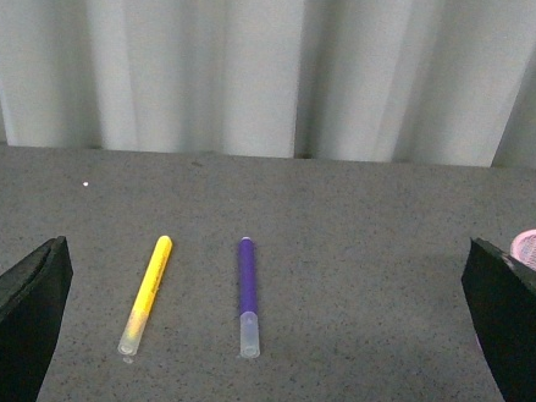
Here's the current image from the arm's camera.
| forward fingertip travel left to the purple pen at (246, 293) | 9.5 inches. |
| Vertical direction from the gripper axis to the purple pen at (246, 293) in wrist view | Down. |
